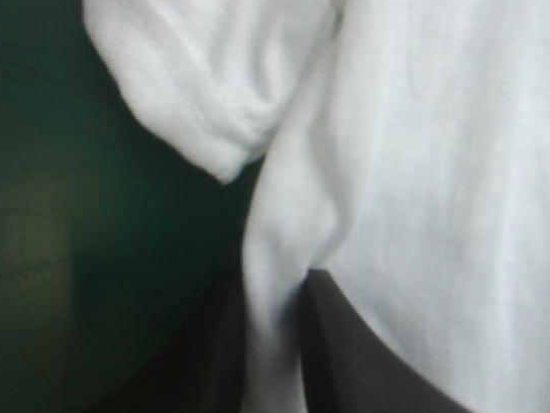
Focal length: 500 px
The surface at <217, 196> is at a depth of 11.6 centimetres.
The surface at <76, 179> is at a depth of 11.4 centimetres.
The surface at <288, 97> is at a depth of 11.3 centimetres.
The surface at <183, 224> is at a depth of 11.8 centimetres.
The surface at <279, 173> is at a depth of 11.6 centimetres.
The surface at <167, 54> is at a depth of 10.5 centimetres.
